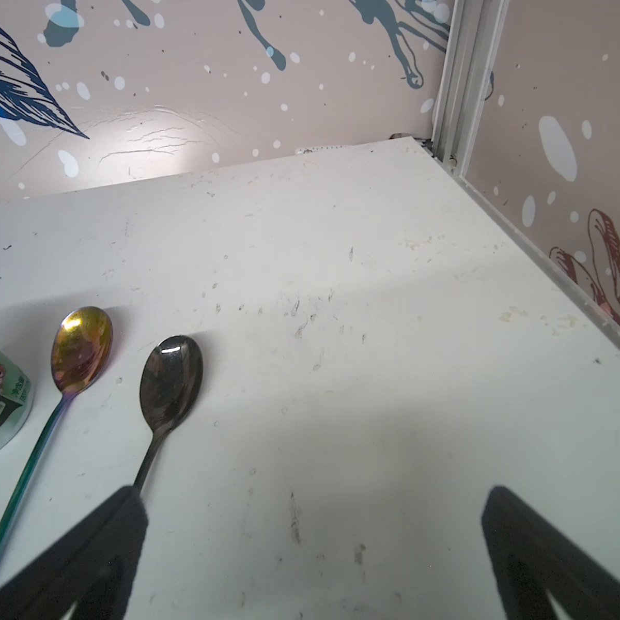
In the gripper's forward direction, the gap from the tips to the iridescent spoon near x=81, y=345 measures 4.9 inches.
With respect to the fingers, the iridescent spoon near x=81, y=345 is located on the left.
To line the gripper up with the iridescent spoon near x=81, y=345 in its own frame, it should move 5.8 inches left and 1.2 inches down.
